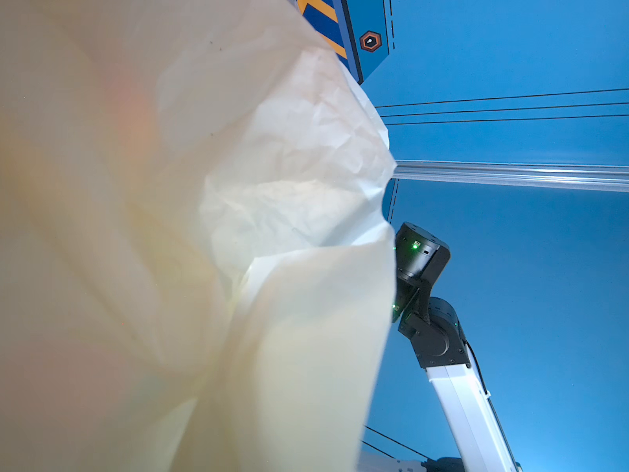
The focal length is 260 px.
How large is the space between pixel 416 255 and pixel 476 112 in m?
0.512

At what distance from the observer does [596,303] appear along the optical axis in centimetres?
71.4

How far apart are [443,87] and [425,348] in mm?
552

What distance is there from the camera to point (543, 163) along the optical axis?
789 millimetres

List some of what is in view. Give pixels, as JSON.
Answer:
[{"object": "bag", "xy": [129, 245]}]

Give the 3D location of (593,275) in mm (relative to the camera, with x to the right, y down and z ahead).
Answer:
(672, 90, 731)

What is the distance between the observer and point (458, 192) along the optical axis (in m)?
0.886

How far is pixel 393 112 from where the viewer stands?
74.4 cm

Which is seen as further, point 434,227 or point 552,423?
point 434,227

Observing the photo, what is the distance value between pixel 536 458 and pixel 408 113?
81.8cm

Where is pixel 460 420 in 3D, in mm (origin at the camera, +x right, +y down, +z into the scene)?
(183, 219, 363)

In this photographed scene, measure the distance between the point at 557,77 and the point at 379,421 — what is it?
0.847 m

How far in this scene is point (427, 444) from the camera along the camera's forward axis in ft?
2.373

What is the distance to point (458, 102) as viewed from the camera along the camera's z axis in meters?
0.665

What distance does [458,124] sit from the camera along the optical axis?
2.404 feet

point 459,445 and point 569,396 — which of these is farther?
point 569,396

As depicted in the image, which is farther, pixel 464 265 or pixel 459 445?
pixel 464 265

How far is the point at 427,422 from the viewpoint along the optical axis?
73.5cm
